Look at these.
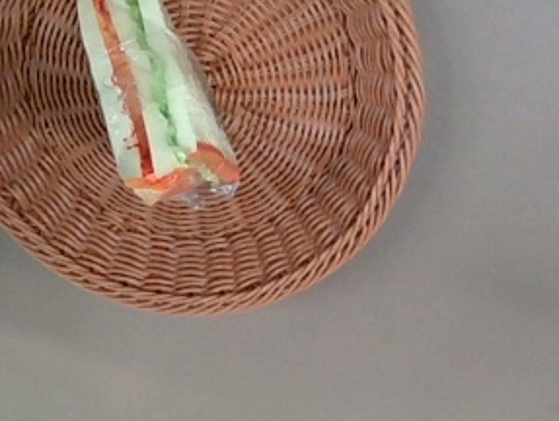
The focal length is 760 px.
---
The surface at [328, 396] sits 59.4 cm from the camera.
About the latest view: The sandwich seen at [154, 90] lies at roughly 39.9 cm from the camera.
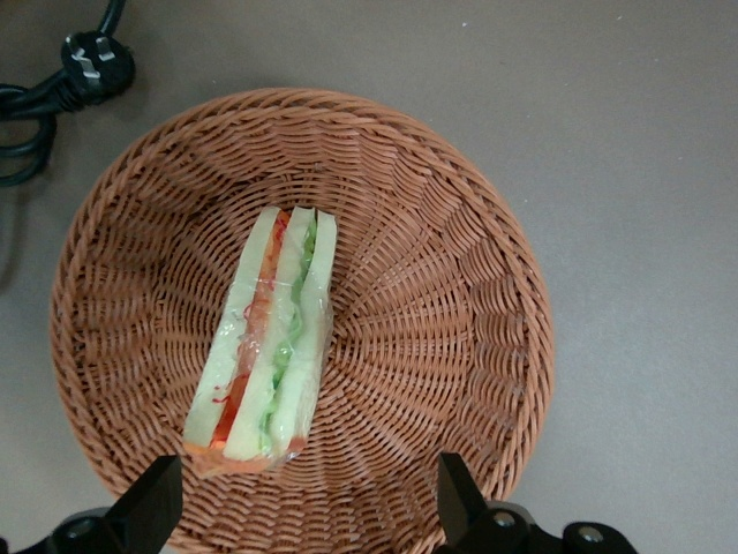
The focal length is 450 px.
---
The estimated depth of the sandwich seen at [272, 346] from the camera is 20.8 cm.
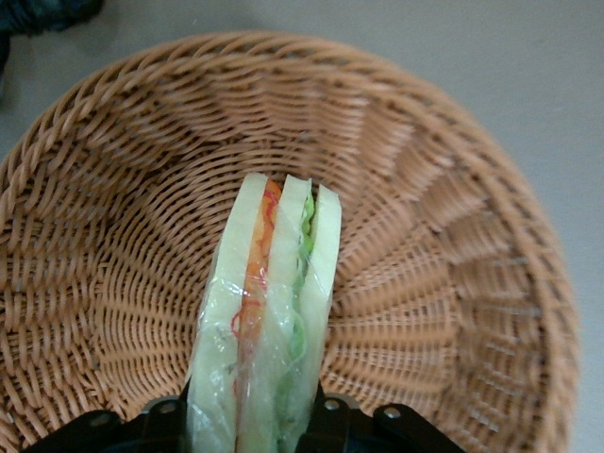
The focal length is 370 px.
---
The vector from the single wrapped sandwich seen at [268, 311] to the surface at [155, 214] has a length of 10.8 cm.
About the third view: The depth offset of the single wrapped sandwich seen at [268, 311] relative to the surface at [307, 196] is -3.4 cm.
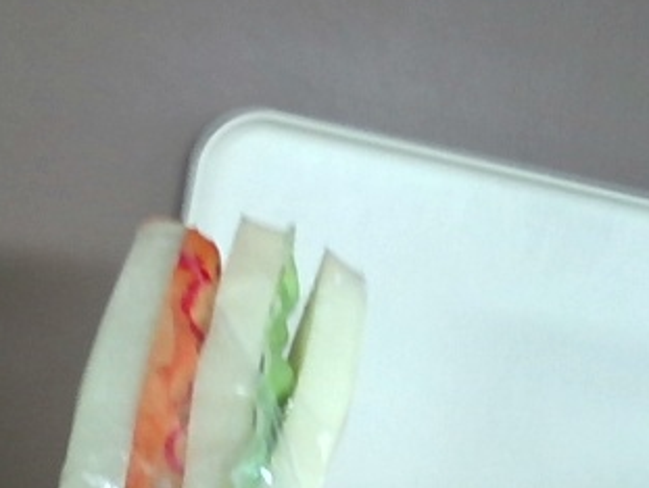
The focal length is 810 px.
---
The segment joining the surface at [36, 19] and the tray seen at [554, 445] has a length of 35.7 cm.
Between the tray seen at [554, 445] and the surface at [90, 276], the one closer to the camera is the surface at [90, 276].
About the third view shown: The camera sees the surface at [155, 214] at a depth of 20.7 cm.
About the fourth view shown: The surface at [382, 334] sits 43.7 cm from the camera.
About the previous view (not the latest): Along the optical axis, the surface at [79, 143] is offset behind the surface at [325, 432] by 8.2 cm.
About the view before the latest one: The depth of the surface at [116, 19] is 21.1 cm.
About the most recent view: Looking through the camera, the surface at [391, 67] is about 42.7 cm away.
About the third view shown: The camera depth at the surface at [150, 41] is 21.0 cm.
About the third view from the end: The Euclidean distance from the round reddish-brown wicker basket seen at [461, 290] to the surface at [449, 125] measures 10.3 cm.
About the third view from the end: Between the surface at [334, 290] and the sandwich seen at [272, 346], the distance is 8.3 cm.
